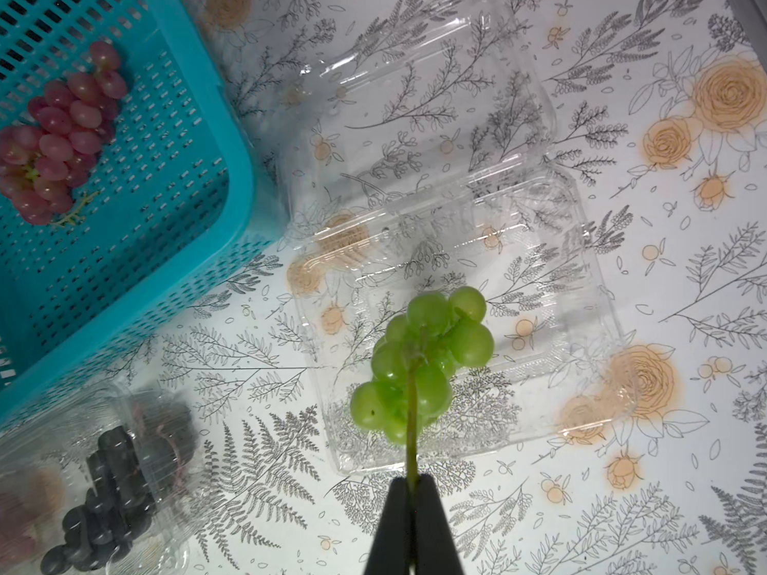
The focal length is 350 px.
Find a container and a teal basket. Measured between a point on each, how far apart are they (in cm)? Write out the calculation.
Container: at (428, 197), depth ≈ 24.8 cm
Teal basket: at (34, 301), depth ≈ 31.6 cm
Gap in the image plane ≈ 36.4 cm
Depth gap = 31.6 − 24.8 = 6.8 cm
Straight-line distance = √(gap in the image plane² + depth gap²) = √(36.4² + 6.8²) = 37.0 cm
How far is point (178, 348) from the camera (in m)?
0.290
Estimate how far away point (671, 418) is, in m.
0.221
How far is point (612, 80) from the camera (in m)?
0.225
